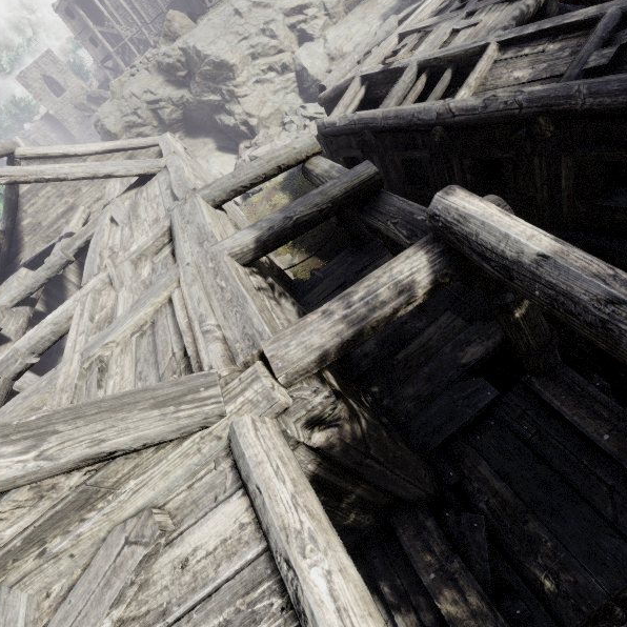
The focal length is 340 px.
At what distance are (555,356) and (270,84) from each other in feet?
68.2

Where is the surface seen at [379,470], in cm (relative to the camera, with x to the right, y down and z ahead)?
(66, 158, 343)

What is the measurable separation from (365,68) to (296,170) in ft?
21.4

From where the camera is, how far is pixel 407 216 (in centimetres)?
405

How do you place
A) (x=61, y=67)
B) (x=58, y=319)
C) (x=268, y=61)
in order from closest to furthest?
(x=58, y=319), (x=268, y=61), (x=61, y=67)

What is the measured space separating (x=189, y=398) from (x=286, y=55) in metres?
22.1

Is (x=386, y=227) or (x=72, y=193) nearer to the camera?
(x=386, y=227)

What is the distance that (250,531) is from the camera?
7.34ft

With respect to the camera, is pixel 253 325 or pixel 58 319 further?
pixel 58 319

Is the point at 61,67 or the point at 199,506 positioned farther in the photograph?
the point at 61,67

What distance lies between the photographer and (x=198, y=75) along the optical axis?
18.5 m

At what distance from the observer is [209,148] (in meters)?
20.7

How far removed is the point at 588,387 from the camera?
398 centimetres

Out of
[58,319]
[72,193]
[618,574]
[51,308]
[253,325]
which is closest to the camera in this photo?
[253,325]

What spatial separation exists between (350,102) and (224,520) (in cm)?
1181

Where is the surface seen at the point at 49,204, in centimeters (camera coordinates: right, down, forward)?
(-1012, -418, 1271)

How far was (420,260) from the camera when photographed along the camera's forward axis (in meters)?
2.77

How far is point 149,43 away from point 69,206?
36.7 m

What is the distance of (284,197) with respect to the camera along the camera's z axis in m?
15.8

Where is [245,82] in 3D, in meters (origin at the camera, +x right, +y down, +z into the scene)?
(-3.73, -12.67, 18.18)

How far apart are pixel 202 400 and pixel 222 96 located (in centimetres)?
2140

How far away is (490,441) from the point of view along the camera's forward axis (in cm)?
439

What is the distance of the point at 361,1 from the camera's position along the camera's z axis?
20.2m
